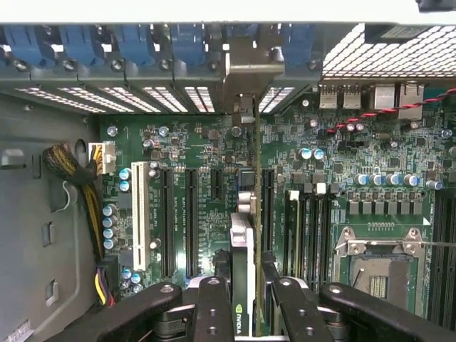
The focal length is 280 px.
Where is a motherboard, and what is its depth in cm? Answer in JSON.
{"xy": [349, 192], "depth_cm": 22.9}
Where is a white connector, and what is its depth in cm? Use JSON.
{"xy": [108, 146], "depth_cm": 21.3}
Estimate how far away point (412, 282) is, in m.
0.235
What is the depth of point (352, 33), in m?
0.119
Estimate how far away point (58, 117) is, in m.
0.182
